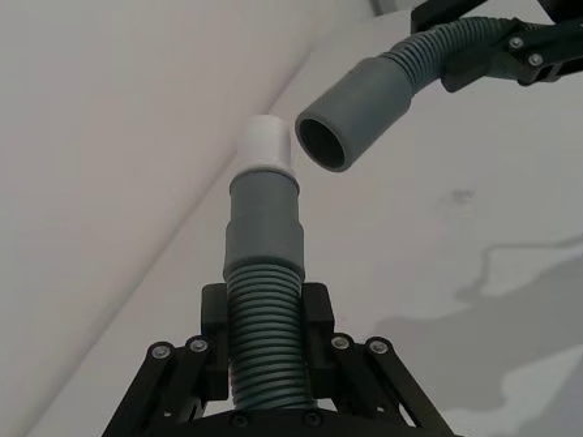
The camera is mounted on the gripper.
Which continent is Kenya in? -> Kenya is in Africa.
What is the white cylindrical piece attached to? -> The end of a grey hose
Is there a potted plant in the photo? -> No, there is no potted plant in view.
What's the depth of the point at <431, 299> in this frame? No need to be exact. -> 34 centimetres
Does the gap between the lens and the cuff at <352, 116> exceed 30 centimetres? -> No
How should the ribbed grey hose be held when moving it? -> Grip it firmly by its smooth, stiff end piece and avoid bending the ribbed part sharply.
